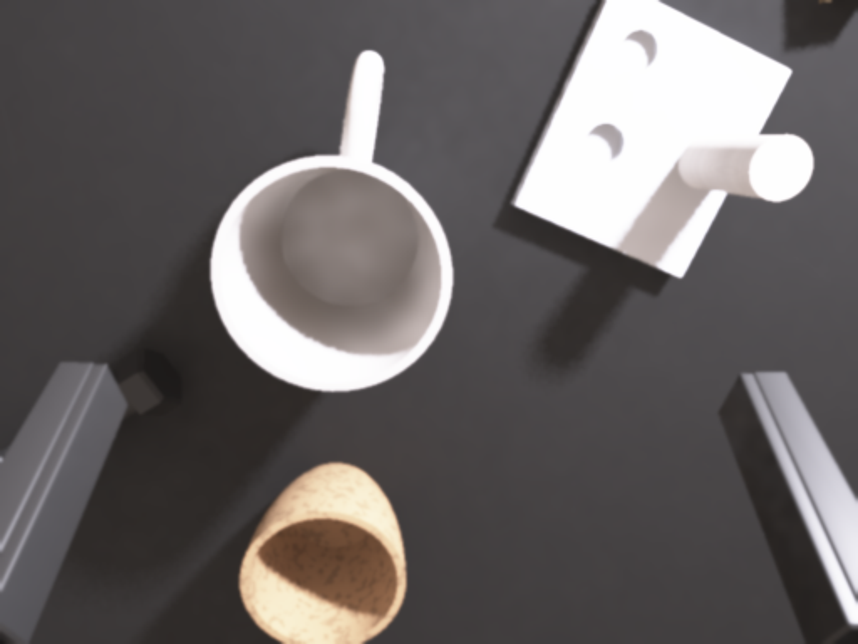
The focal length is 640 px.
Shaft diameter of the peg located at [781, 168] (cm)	2.5 cm
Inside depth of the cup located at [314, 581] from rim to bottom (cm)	6.2 cm
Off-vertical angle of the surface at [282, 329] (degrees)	3 degrees
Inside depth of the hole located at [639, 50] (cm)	0.5 cm
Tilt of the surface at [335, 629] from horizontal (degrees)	88 degrees
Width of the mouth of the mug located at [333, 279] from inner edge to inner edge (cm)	8.0 cm
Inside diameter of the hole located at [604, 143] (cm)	2.0 cm
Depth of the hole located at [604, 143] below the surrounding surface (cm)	0.6 cm
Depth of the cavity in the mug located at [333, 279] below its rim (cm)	9.5 cm
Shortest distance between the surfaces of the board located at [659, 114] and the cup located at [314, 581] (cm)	16.1 cm
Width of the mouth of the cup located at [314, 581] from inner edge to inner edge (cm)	7.0 cm
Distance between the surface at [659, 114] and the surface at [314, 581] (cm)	29.9 cm
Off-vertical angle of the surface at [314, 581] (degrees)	12 degrees
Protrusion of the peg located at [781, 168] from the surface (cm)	6.5 cm
